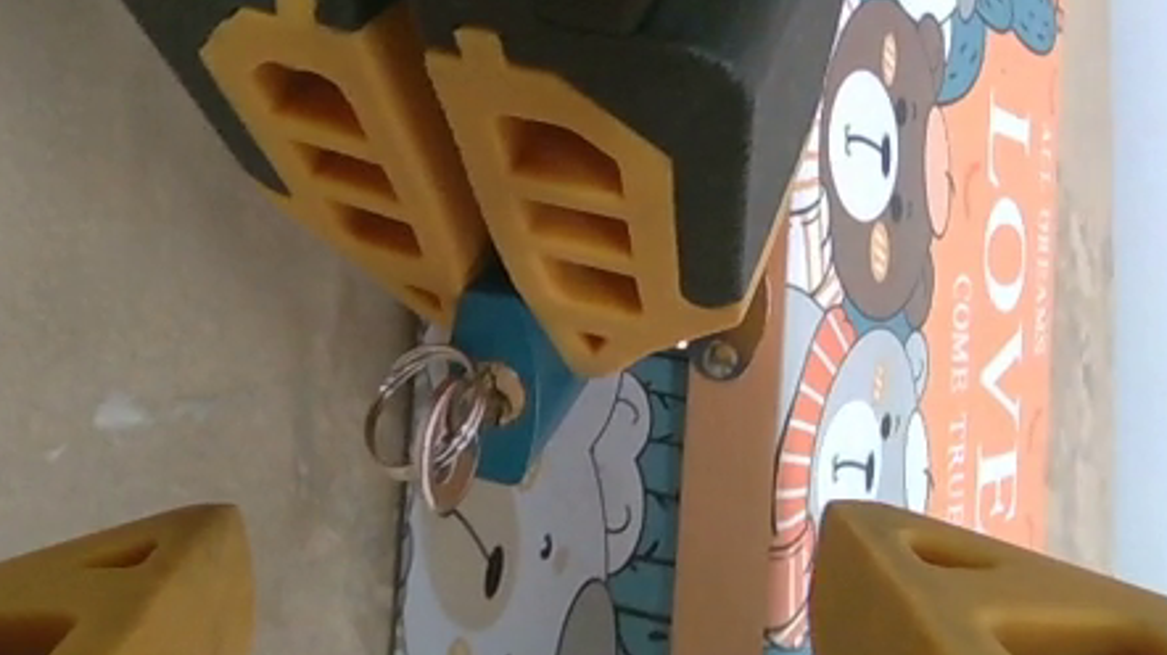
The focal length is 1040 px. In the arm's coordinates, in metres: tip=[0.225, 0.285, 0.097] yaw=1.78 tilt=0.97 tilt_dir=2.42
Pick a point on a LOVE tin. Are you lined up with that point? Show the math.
LOVE tin: at (928, 183)
Where the gripper would land if it went straight down: (97, 428)
Error right in the image ≈ 0.110 m
Error up in the image ≈ 0.036 m
Image right, in the arm's axes = (cos(yaw), sin(yaw)) = (cos(1.78), sin(1.78)) = (-0.208, 0.978)
Image up, in the arm's axes = (-sin(yaw), cos(yaw)) = (-0.978, -0.208)
Move = error right · image right + error up · image up = 0.110 · (-0.208, 0.978) + 0.036 · (-0.978, -0.208) = (-0.058, 0.100) m
Target = tip + move = (0.225, 0.285) + (-0.058, 0.100) = (0.167, 0.385) m
Distance to move = √((-0.058)² + 0.100²) = 0.116 m
Lined up (within 0.02 m)? 0.116 ≥ 0.02, so no
